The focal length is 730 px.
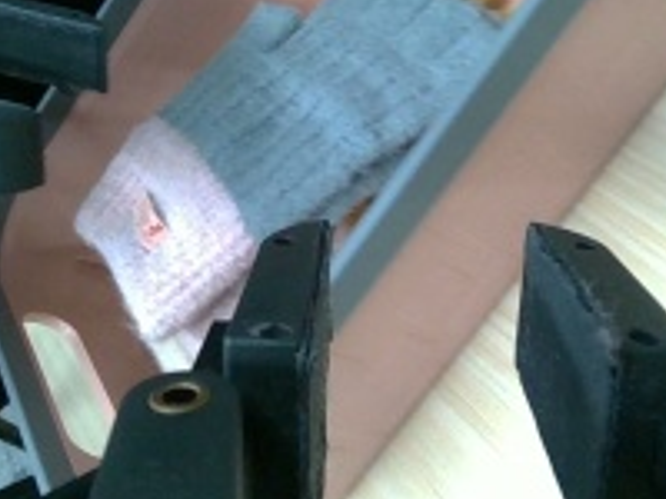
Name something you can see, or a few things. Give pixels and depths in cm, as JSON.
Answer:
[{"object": "glove", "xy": [318, 104], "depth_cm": 23.7}]

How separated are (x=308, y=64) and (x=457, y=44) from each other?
0.176 ft

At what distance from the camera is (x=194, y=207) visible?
9.33 inches

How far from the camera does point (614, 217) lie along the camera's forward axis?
0.231 m

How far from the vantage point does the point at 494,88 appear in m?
0.171

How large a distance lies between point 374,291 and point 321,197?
4.0 centimetres

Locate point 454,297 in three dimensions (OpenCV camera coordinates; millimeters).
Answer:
(38, 15, 224)

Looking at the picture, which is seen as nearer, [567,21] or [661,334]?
[661,334]

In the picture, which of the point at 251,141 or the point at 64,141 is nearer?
the point at 251,141

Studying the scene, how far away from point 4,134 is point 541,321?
5.32 inches

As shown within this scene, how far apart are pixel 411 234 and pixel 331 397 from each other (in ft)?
0.190

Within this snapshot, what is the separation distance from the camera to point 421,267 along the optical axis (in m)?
0.201

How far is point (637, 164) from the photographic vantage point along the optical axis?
23.1cm

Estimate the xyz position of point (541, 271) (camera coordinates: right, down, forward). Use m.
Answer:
(0.028, 0.003, 0.095)

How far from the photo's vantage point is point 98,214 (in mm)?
260

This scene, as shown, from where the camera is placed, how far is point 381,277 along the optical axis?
0.192 meters

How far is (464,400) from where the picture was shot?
0.805 ft

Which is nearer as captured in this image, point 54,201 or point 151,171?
point 151,171
